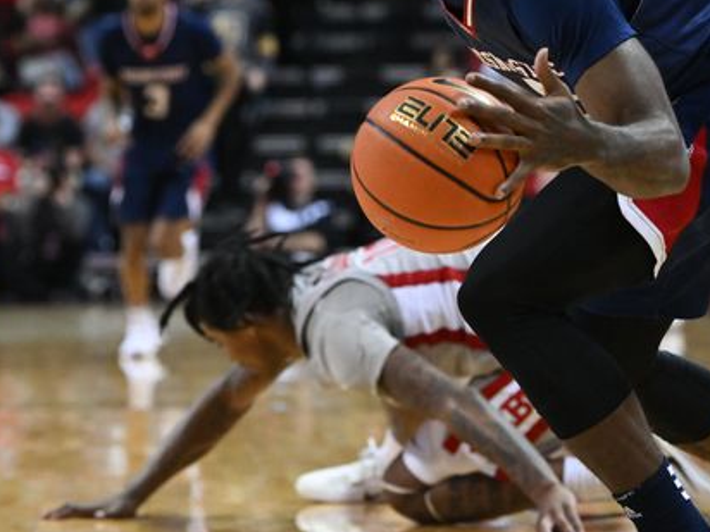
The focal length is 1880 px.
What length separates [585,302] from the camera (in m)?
3.67

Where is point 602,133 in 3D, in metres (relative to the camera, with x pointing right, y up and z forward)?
(0.40, 0.22, 3.06)

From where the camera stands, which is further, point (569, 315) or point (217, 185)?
point (217, 185)

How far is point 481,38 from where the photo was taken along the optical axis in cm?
357

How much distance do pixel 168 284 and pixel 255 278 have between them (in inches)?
224

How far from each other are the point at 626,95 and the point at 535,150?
0.24m

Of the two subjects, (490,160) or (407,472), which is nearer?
(490,160)

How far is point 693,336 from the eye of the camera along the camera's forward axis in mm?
10585

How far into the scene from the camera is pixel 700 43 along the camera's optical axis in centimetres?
362

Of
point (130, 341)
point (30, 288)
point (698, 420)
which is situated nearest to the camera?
point (698, 420)

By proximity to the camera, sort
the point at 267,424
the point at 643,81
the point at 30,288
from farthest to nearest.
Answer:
the point at 30,288, the point at 267,424, the point at 643,81

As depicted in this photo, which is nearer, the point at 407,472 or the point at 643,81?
the point at 643,81

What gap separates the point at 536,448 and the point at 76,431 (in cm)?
243

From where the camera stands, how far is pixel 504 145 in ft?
9.91

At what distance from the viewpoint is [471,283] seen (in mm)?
3599

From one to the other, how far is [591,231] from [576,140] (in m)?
0.51

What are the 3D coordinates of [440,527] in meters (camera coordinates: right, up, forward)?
(0.22, -0.67, 4.85)

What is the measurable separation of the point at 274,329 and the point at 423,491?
595 millimetres

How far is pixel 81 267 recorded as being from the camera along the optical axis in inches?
590

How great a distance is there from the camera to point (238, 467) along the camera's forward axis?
5.89 meters

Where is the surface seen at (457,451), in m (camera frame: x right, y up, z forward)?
(0.26, -0.48, 4.82)

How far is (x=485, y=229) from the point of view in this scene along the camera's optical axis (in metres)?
3.46

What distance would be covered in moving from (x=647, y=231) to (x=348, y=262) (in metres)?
1.59
